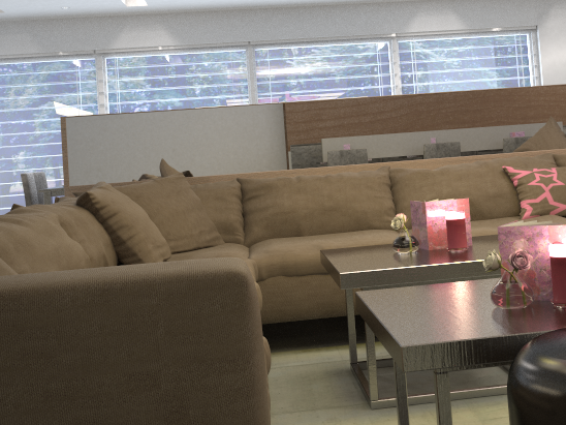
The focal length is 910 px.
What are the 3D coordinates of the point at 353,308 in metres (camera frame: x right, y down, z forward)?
(0.25, 0.33, 3.23)

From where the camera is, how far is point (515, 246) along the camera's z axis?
6.44 ft

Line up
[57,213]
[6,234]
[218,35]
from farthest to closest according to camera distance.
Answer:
[218,35], [57,213], [6,234]

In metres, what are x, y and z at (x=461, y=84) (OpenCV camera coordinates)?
(2.19, -1.56, 11.04)

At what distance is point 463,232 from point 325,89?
8.08 meters

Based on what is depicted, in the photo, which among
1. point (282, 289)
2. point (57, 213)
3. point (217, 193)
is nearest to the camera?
point (57, 213)

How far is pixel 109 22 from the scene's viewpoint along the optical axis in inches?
419

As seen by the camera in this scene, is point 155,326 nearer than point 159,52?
Yes

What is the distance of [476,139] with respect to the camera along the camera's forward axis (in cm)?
441

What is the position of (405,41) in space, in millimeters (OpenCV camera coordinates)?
(1491, -2077, 10972)

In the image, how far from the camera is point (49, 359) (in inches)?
46.4

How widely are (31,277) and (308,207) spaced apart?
2808 millimetres

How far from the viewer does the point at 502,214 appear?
13.3 feet

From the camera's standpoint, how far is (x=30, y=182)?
23.0ft

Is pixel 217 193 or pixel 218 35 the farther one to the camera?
pixel 218 35

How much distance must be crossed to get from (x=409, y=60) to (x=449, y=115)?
6.78 m

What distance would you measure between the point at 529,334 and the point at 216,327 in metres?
0.70

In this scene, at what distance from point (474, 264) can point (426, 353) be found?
1.08 metres

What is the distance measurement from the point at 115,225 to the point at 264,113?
4.50 feet

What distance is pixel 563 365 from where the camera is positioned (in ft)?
4.40

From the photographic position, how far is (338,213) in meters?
4.03

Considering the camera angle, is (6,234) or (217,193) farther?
(217,193)

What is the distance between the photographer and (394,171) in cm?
419
